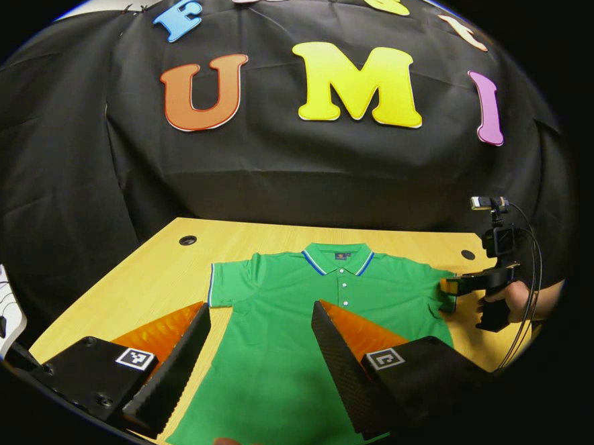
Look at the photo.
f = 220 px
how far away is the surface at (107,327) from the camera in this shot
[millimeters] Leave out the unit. 226
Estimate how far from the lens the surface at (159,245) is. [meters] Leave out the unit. 0.508
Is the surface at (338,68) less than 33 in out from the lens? yes
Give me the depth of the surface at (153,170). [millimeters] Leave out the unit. 578
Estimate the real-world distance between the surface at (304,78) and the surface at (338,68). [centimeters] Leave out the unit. 10.1
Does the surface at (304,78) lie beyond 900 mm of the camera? no
